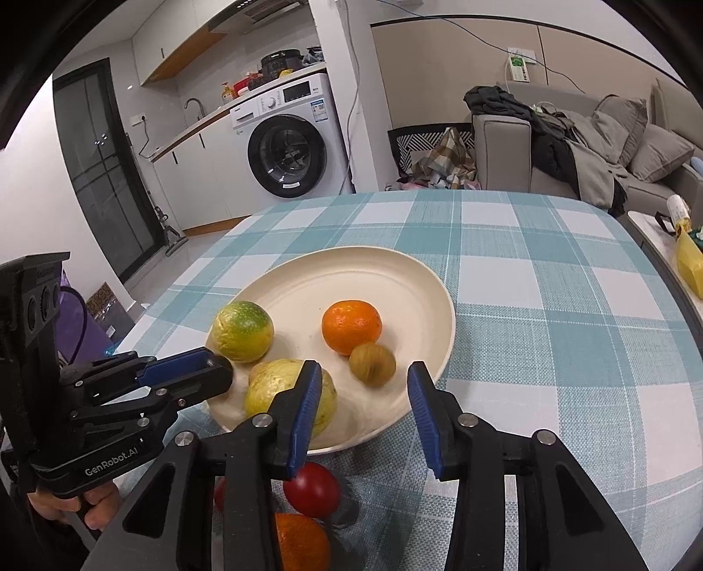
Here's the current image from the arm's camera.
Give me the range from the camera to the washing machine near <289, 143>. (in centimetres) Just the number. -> 135
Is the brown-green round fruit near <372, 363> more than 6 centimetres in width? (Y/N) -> N
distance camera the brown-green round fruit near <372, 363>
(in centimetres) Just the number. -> 16
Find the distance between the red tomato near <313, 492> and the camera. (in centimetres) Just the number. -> 10
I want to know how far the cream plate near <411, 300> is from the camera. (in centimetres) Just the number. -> 22
